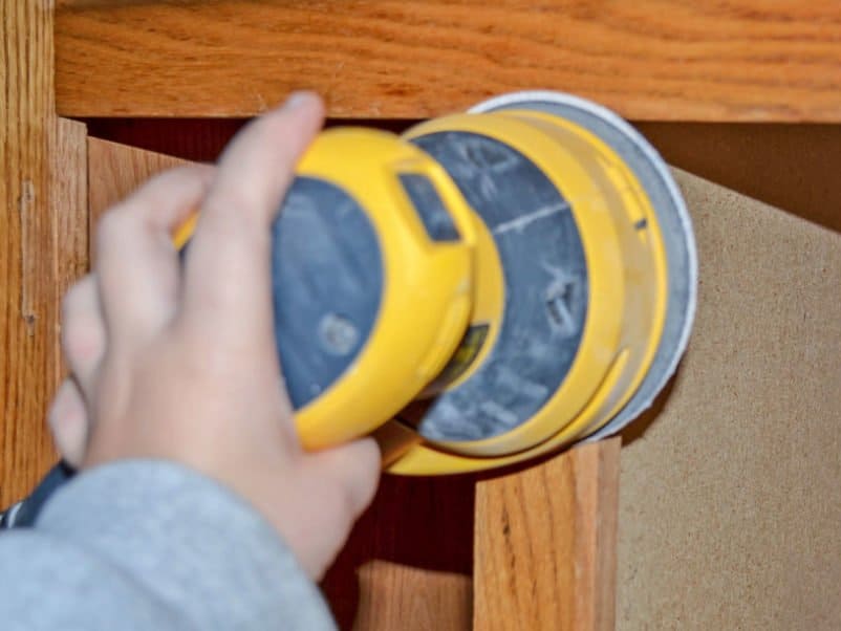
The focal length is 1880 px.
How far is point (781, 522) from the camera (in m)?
0.874
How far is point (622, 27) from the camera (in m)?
0.638
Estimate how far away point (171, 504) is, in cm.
53.9
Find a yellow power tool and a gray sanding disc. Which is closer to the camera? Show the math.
Yellow power tool: at (482, 281), depth: about 60.8 cm
Gray sanding disc: at (664, 216), depth: about 67.9 cm
Depths: 60.8 < 67.9
Closer: yellow power tool
